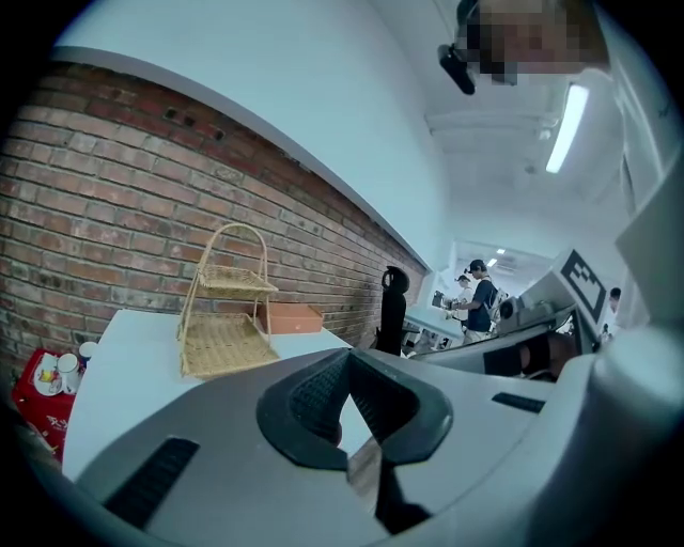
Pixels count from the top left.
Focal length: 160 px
**please estimate depth for pixel (x=221, y=174)
Round it.**
42 centimeters

**How far back from the lens is pixel (x=339, y=306)? Round it.**
106 centimeters

**Which sits closer to the camera, pixel (x=402, y=228) or pixel (x=293, y=327), in this frame?**
pixel (x=293, y=327)

**Which is the more distant of pixel (x=297, y=142) and pixel (x=428, y=156)?**
pixel (x=428, y=156)

**depth of pixel (x=335, y=292)
Round it.**
100 centimeters

